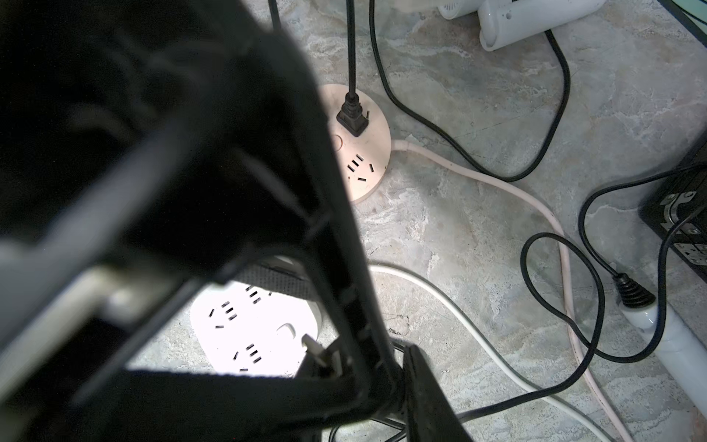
the surface at <553, 202> depth value (centimeters): 27
depth to the surface at <619, 313> (centimeters): 27
viewer distance to the surface at <652, 320> (centimeters): 24
depth reading for the surface at <546, 259> (centimeters): 27
viewer distance to the surface at <636, 204> (centimeters): 27
the surface at <463, 365> camera distance (centimeters): 26
the surface at <603, 354> distance from lens (centimeters): 26
